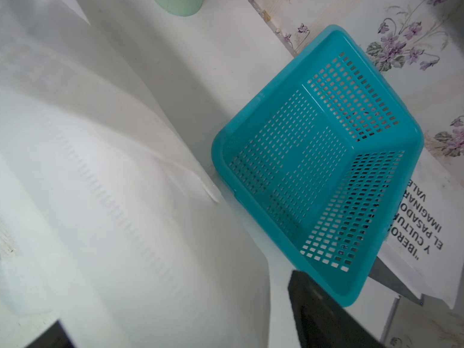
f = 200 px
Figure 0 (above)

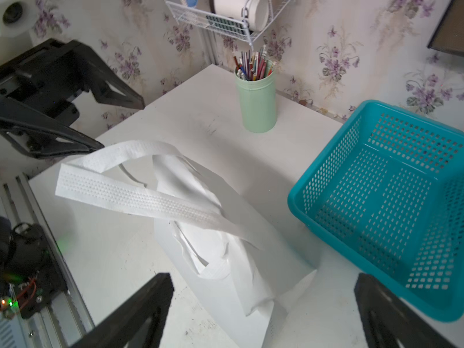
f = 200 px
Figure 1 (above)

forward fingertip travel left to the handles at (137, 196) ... 71 mm
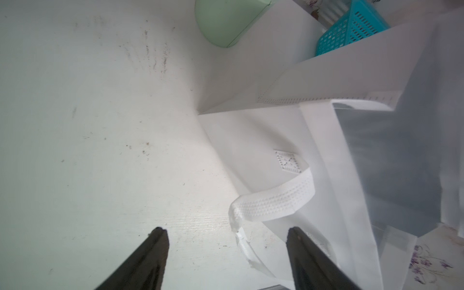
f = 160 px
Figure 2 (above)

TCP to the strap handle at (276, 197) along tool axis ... 29 mm
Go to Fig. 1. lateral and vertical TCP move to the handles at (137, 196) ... 102 mm left, then 1 mm up
